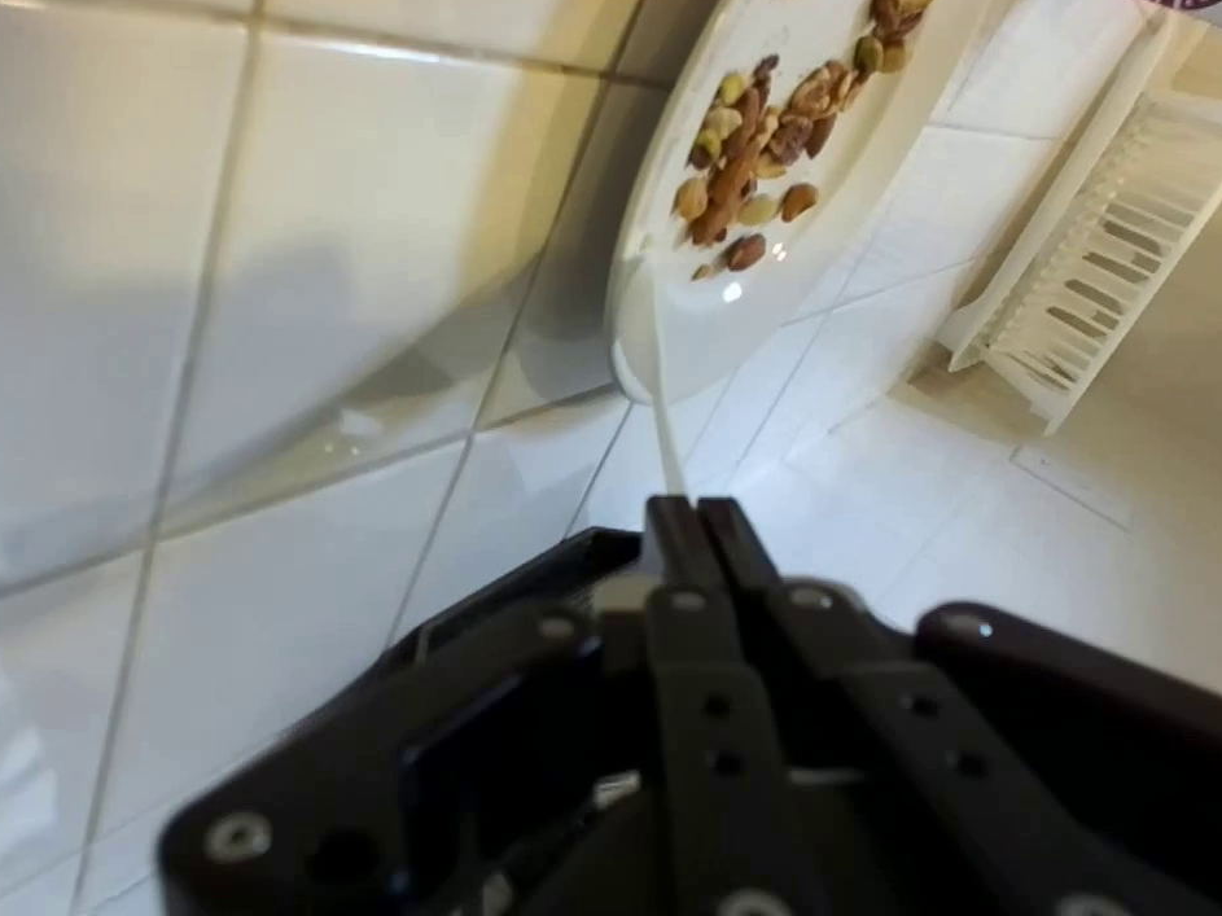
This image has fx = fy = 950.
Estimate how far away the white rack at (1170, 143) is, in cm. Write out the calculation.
True size ≈ 13.5 cm
Edge pixels: (1055, 182), (1173, 266)
Apparent size = sqrt((1173 - 1055)^2 + (266 - 182)^2) = 145 px
Distance from the camera = focal length * true size / apparent size = 950 * 13.5 / 145 = 88.4 cm
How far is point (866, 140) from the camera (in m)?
0.369
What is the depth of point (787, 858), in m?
0.074
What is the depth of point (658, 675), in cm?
10.3
